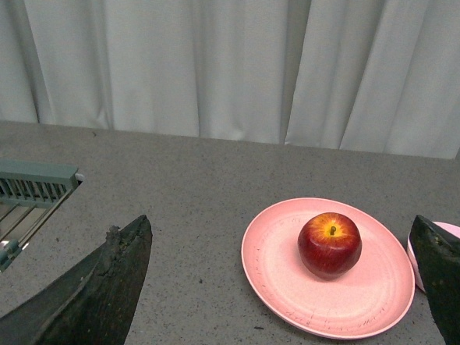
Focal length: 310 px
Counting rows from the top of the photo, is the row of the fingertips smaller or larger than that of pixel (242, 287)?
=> smaller
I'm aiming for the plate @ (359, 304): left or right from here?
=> right
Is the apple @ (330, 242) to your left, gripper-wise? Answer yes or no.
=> no
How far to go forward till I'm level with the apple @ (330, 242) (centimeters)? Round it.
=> 20cm
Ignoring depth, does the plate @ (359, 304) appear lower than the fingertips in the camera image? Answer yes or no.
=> yes
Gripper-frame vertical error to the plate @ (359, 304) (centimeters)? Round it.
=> 27cm down
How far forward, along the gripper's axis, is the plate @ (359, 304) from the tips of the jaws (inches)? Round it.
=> 7in
